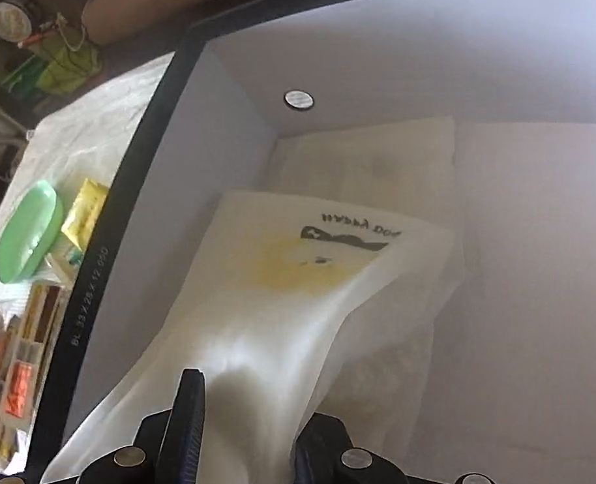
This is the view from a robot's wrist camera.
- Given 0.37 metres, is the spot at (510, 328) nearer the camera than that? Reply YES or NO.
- YES
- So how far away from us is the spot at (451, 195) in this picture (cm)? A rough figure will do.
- 22 centimetres
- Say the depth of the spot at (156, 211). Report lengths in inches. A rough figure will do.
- 8 inches
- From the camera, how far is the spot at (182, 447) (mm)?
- 78 millimetres
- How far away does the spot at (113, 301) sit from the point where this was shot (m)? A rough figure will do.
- 0.17 metres
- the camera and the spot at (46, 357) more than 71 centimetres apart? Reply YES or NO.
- NO
